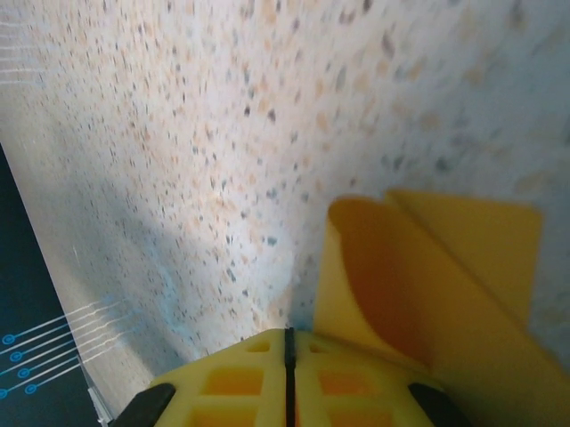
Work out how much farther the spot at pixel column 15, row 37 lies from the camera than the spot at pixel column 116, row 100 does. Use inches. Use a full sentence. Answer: Depth-wise, the spot at pixel column 15, row 37 exceeds the spot at pixel column 116, row 100 by 3.8 in.
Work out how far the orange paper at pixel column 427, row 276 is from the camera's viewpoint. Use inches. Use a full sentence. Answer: The picture puts the orange paper at pixel column 427, row 276 at a depth of 2.3 in.
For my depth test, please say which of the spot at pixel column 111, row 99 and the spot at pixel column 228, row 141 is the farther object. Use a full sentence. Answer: For the spot at pixel column 111, row 99 versus the spot at pixel column 228, row 141, the deeper object is the spot at pixel column 111, row 99.
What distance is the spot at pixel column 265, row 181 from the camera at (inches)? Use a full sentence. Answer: The range from the camera to the spot at pixel column 265, row 181 is 3.3 in.
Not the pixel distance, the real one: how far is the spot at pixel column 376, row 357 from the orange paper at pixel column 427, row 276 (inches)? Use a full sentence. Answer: The spot at pixel column 376, row 357 and the orange paper at pixel column 427, row 276 are 1.0 in apart.
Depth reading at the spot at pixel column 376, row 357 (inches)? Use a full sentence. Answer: Measured from the camera, the spot at pixel column 376, row 357 is 2.8 in away.
